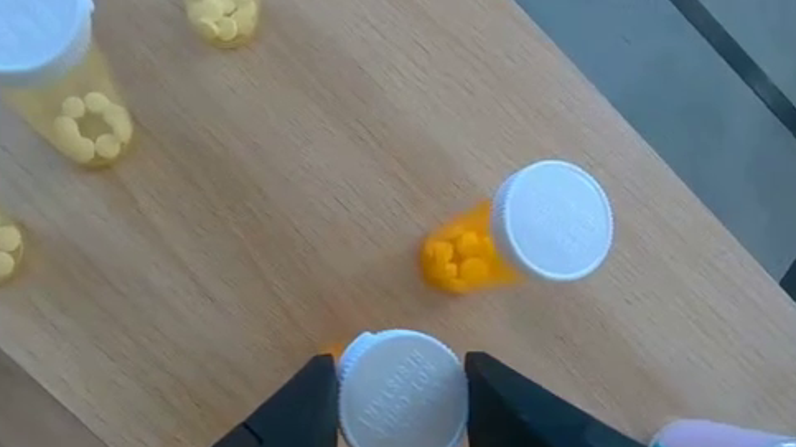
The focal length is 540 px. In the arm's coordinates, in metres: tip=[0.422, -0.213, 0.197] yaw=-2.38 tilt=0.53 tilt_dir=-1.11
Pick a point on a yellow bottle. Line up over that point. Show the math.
Yellow bottle: pixel (536, 231)
Spot straight below the gripper: (407, 374)
Gap right in the image ~ 0.026 m
Gap up in the image ~ 0.029 m
Image right, in the arm's axes = (cos(yaw), sin(yaw)) = (cos(-2.38), sin(-2.38)) = (-0.724, -0.690)
Image up, in the arm's axes = (-sin(yaw), cos(yaw)) = (0.690, -0.724)
Move = gap right * image right + gap up * image up = 0.026 * (-0.724, -0.690) + 0.029 * (0.690, -0.724) = (0.001, -0.039) m
Target = tip + move = (0.422, -0.213) + (0.001, -0.039) = (0.423, -0.252) m
Length of the move = sqrt(0.001**2 + (-0.039)**2) = 0.039 m
Lined up already (within 0.02 m)? 0.039 >= 0.02, so no
